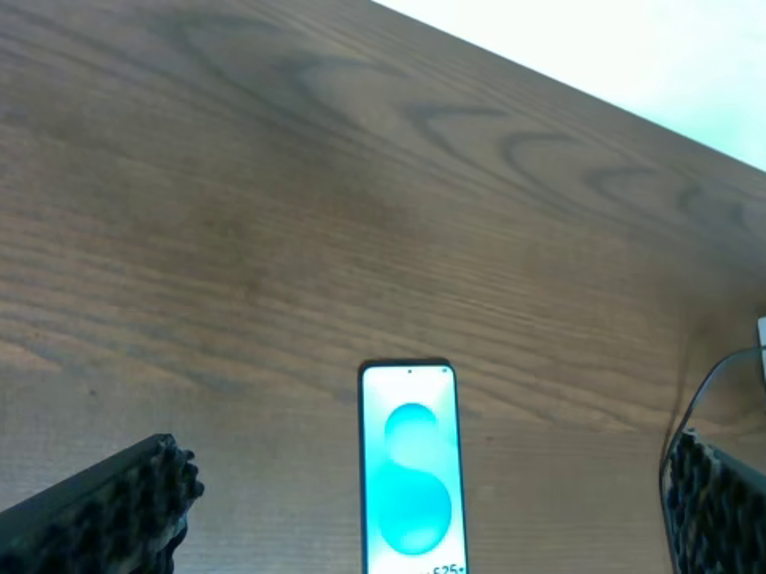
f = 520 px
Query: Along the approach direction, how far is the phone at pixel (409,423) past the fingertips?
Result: 21.8 centimeters
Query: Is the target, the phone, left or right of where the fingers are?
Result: left
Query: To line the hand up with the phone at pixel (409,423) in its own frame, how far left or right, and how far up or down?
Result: left by 1.9 centimeters and down by 17.7 centimeters
